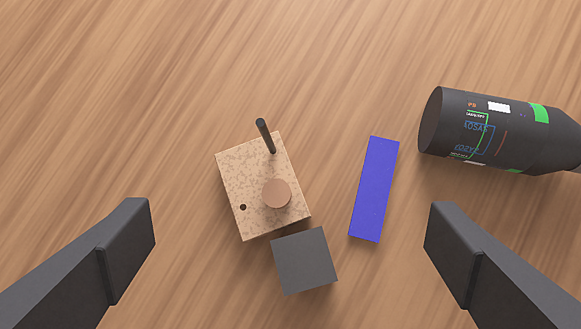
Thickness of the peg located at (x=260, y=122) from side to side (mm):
5
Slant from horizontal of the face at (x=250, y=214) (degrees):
0
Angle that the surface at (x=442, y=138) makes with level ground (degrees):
49
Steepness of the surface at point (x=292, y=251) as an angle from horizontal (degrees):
0
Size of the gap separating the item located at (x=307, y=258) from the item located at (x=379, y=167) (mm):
17
